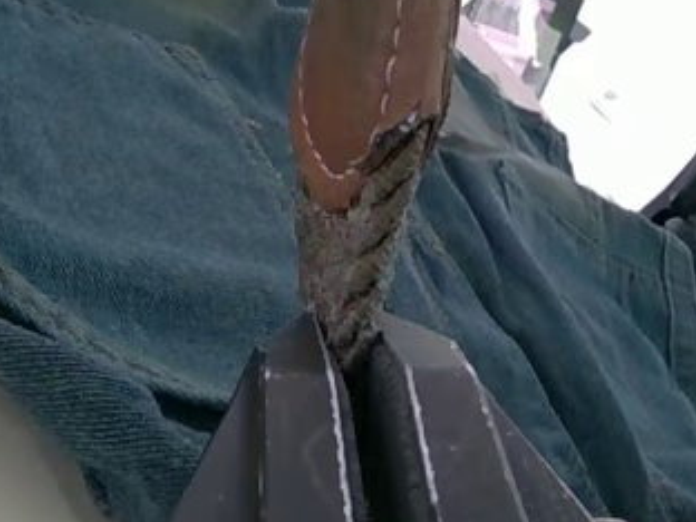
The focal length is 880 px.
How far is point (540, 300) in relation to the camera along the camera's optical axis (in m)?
0.368

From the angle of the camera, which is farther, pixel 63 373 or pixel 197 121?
pixel 197 121

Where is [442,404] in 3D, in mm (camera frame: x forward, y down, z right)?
(75, 12, 8)

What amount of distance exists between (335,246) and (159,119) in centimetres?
19.5

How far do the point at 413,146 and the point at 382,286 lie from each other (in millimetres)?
14

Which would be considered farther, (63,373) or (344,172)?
(63,373)

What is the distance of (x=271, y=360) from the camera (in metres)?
0.079

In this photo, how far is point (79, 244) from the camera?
0.633 ft

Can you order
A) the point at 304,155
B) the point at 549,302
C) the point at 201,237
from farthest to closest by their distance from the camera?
the point at 549,302 → the point at 201,237 → the point at 304,155

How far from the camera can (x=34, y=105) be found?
22.0 centimetres

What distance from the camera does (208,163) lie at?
0.887 ft

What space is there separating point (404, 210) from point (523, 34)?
1.066m

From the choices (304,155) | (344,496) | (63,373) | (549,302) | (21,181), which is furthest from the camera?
(549,302)

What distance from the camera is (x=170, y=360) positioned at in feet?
0.647

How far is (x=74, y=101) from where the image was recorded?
0.236 m

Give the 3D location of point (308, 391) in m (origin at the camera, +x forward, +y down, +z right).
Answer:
(0.075, 0.011, -0.004)

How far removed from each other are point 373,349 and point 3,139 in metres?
0.147

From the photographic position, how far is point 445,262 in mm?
341

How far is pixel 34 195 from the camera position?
198 millimetres

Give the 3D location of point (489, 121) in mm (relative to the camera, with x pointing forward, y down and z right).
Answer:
(583, -91, 90)

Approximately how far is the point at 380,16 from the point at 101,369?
0.089 meters

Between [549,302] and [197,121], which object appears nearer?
[197,121]

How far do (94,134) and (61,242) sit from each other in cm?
5.5
